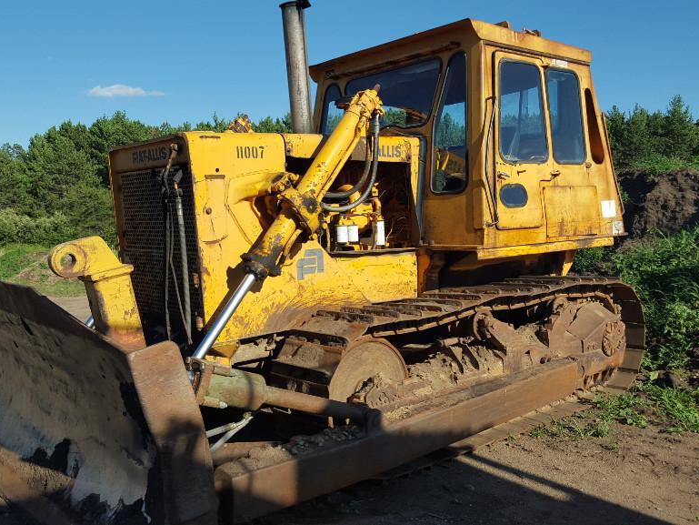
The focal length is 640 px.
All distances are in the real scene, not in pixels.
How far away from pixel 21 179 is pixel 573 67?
37.6m

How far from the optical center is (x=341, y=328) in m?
3.94

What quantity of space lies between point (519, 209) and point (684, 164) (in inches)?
462

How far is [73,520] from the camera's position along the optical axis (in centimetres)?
317

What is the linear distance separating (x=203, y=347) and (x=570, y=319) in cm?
352

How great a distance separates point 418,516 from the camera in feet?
12.0

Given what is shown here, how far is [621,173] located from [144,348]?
1305 cm

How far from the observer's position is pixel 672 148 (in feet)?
83.4

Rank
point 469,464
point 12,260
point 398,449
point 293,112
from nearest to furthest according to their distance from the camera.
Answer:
point 398,449
point 469,464
point 293,112
point 12,260

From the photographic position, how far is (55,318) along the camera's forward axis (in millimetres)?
3222

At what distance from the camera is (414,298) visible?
4.80m

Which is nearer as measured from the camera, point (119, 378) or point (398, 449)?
point (119, 378)

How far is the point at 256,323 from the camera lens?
13.2 feet

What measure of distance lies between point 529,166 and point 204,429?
3469mm

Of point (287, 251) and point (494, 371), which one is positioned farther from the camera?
point (494, 371)

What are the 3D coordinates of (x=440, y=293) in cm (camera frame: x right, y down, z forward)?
(69, 24, 492)

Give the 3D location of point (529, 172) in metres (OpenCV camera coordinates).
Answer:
(1.43, -0.72, 5.15)

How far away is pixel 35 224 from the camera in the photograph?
90.1 ft

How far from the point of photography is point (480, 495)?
4028mm

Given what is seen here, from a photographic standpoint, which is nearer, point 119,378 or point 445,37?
point 119,378

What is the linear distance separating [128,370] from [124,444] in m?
0.55

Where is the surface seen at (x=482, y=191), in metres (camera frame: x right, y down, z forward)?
(0.98, -0.52, 4.75)

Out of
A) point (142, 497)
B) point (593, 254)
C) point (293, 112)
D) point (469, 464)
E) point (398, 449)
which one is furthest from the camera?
point (593, 254)
